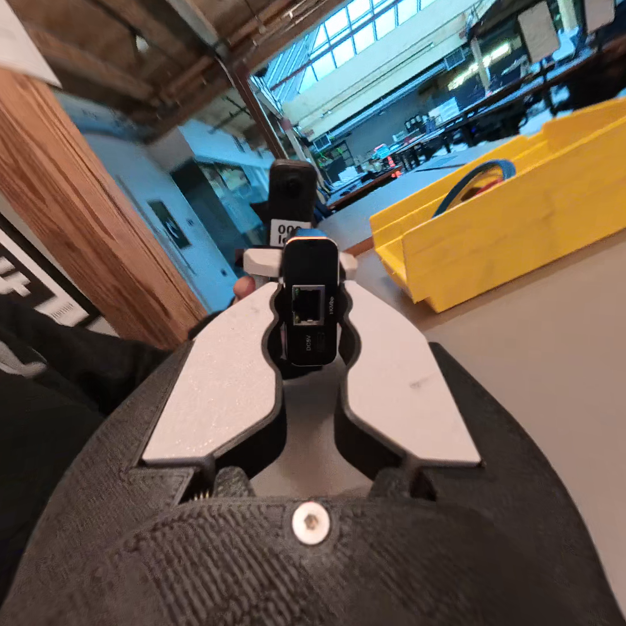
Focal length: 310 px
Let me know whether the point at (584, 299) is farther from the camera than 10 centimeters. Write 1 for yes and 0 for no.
1
